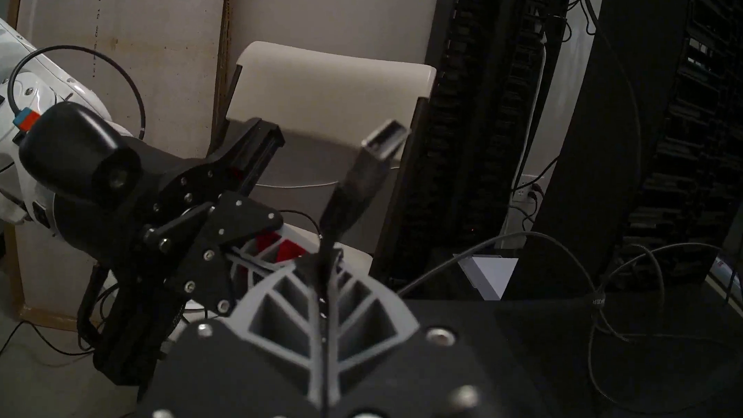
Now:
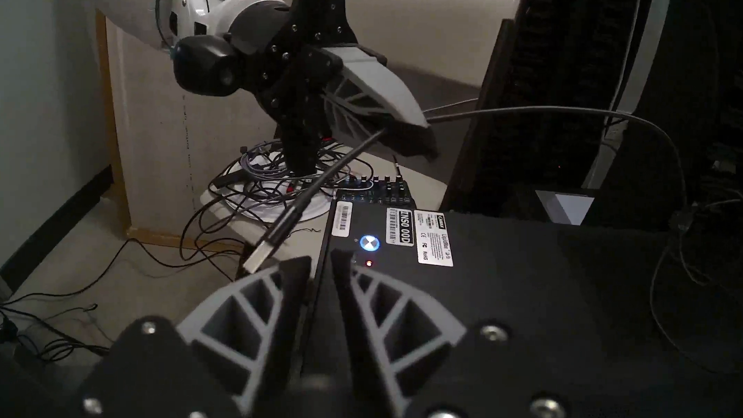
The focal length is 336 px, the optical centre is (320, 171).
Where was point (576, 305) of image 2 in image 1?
[524, 390]
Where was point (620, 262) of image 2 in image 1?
[558, 335]
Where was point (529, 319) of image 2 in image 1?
hidden
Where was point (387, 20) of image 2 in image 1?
[309, 94]
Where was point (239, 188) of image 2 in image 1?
hidden
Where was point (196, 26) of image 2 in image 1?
moved
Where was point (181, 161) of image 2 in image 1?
hidden
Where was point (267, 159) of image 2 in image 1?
hidden
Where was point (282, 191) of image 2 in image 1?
hidden
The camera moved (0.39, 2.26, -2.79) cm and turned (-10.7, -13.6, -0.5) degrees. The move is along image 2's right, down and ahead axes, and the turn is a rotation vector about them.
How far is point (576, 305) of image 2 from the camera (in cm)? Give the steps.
In image 1: (524, 390)
Lens distortion: too large to triangulate
Depth: about 24.5 cm
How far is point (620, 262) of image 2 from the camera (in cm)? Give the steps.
In image 1: (558, 335)
Lens distortion: too large to triangulate
Depth: about 27.8 cm
